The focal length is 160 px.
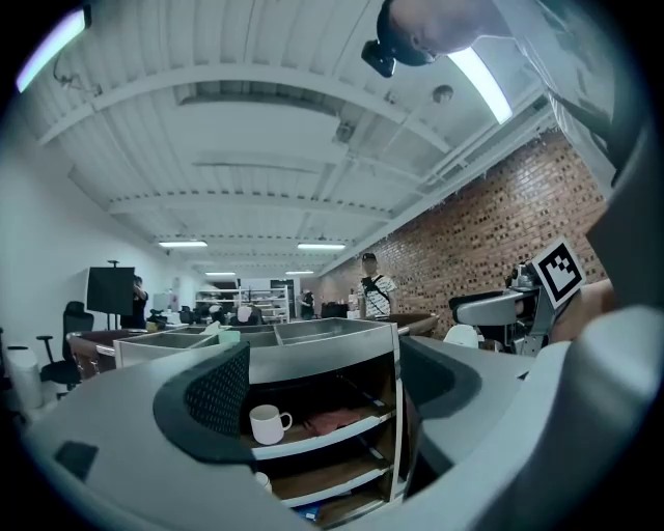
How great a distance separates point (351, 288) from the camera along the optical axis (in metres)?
5.055

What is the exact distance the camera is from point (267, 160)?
1443 millimetres

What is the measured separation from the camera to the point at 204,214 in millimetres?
2582

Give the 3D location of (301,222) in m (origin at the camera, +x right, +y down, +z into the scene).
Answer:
(-0.662, -0.932, 3.505)

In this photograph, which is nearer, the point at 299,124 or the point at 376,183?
the point at 299,124

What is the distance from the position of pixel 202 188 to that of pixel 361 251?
4.025 metres

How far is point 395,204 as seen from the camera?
311.3cm

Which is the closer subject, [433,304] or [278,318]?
[433,304]

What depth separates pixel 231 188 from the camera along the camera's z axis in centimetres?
208.5

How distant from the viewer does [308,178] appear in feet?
7.199

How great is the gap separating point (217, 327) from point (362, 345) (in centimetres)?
55.4

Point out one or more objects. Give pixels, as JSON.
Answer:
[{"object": "white mug", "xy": [270, 422]}]

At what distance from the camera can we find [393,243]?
339.3 cm

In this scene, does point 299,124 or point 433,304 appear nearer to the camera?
point 299,124

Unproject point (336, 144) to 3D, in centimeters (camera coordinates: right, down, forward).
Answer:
(6.5, -116.9, 132.9)

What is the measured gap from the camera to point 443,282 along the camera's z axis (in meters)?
2.235

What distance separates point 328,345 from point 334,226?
3677 mm

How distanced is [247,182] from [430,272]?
10.954 feet
